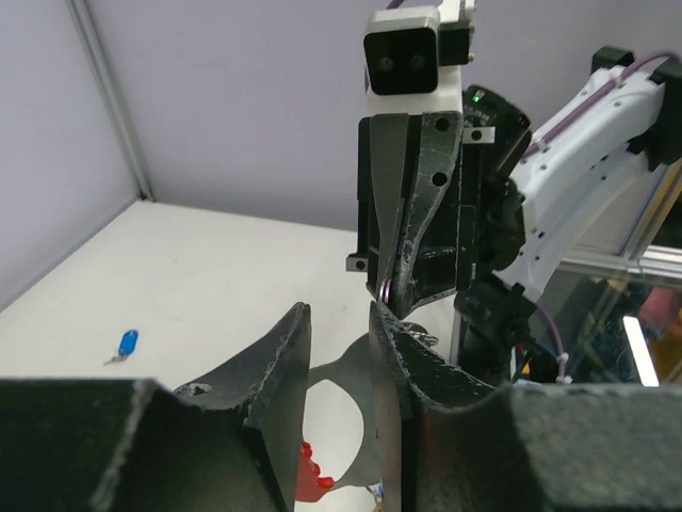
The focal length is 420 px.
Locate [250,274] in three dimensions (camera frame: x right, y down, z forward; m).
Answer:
(-0.157, 0.025, 0.726)

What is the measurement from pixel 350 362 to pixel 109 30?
2.408 ft

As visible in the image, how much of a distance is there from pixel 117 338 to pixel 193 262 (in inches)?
7.32

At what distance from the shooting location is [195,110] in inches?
31.87

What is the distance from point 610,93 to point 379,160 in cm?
29.4

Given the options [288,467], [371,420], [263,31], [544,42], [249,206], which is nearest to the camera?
[288,467]

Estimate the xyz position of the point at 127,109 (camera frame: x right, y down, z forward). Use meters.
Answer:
(-0.442, -0.311, 0.855)

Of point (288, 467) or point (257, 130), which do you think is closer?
point (288, 467)

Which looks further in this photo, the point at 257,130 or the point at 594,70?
the point at 257,130

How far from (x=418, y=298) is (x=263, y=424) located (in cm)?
15.8

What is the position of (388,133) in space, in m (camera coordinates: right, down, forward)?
(0.026, -0.070, 0.232)

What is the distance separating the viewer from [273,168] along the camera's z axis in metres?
0.840

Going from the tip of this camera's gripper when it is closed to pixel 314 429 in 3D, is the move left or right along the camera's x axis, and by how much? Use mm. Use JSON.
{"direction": "left", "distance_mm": 32}

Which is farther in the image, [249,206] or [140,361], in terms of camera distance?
[249,206]

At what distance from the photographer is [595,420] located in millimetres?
32

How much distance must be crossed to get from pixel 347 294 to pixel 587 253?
45.0cm

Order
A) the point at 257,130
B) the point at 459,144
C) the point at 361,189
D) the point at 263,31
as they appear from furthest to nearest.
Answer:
the point at 257,130, the point at 263,31, the point at 361,189, the point at 459,144

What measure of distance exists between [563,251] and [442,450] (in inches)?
18.93

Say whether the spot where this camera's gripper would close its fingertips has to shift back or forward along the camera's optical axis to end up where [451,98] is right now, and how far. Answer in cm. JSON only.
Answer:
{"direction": "forward", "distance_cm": 9.3}

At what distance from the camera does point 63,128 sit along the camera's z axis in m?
0.755

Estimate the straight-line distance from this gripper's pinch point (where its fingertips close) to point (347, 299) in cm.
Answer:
52.8

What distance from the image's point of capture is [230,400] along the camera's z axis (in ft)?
0.215

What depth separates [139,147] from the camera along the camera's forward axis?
0.909 meters

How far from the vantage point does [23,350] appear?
1.991 ft

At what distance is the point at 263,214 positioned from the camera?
921 millimetres

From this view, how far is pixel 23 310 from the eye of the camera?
2.191ft

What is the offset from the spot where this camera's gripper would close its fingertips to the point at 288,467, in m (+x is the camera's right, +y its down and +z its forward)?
(-0.011, 0.025, -0.064)
